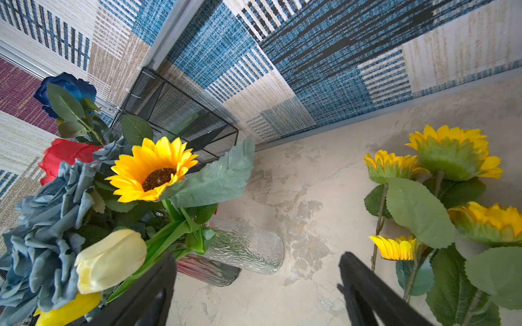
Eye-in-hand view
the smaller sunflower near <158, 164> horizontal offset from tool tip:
left 9.6 centimetres
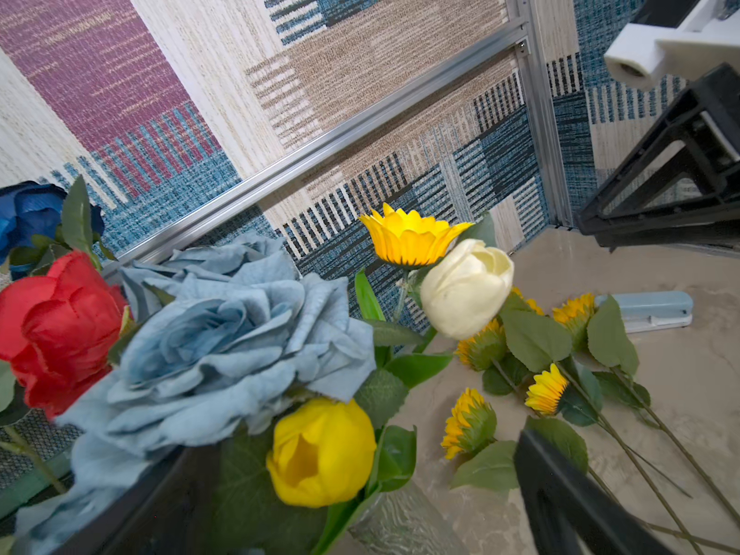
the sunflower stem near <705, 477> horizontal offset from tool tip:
right 30.9 centimetres
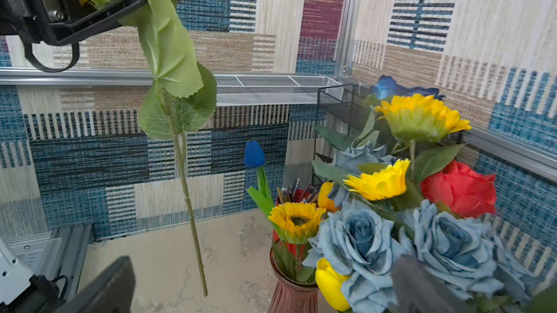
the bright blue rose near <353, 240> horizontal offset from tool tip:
right 8.4 centimetres
